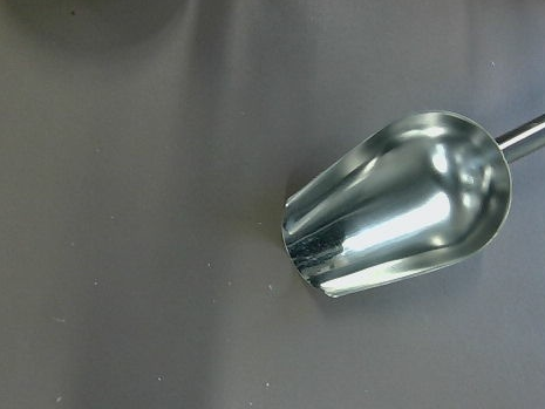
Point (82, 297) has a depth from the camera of 364 millimeters.
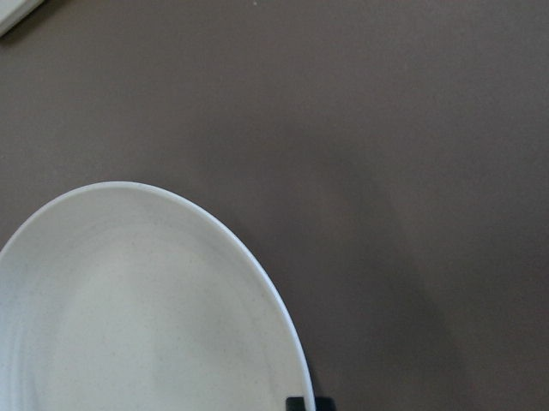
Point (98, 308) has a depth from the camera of 230 millimeters.
